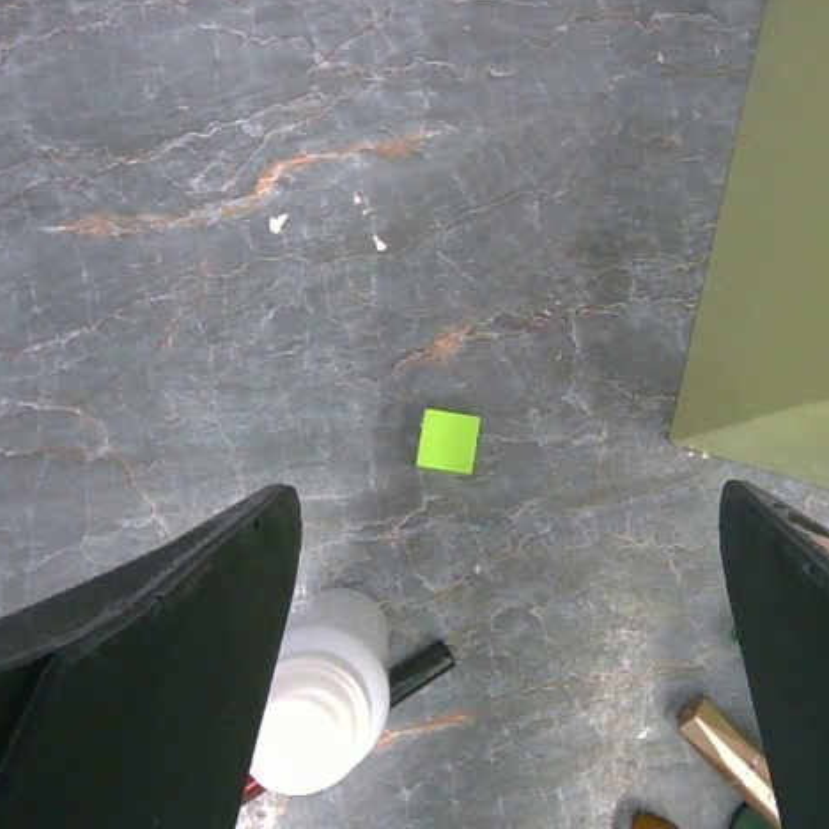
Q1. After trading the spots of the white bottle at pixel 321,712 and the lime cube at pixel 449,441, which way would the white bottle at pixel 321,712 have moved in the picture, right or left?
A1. right

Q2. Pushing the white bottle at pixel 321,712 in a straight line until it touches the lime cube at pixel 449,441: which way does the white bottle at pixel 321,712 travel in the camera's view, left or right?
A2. right

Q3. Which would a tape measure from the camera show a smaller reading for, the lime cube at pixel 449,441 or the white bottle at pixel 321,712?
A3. the white bottle

